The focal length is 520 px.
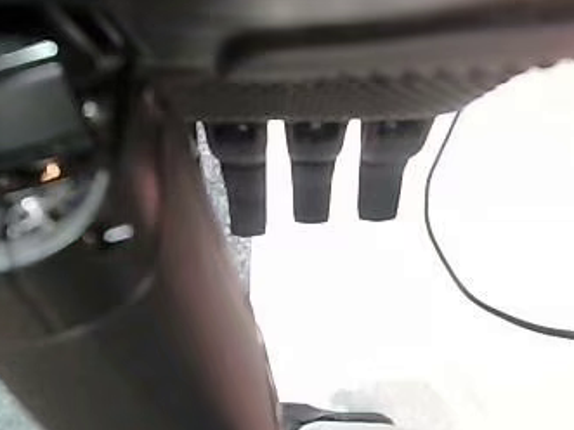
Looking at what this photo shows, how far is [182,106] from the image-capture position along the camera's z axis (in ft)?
0.21

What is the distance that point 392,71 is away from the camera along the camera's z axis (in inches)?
2.35

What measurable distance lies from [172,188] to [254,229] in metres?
0.09

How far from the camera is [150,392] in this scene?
0.197 feet

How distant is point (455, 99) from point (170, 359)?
50 millimetres

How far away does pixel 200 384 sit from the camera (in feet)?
0.21

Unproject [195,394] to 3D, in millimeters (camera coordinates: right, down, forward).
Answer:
(-12, 23, 64)

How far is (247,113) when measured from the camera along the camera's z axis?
0.07 m

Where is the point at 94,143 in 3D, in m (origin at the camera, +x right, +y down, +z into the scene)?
(-0.019, -0.007, 0.052)

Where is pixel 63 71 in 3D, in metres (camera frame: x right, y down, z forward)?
(-0.022, -0.014, 0.051)

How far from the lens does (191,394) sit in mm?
64

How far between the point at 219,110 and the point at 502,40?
34 millimetres

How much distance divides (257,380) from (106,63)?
0.156 feet

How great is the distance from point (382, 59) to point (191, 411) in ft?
0.16

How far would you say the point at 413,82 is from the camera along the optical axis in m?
0.07

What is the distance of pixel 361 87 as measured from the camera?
6.5 centimetres

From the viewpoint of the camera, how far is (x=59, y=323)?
50 millimetres

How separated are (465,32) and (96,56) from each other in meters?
0.04
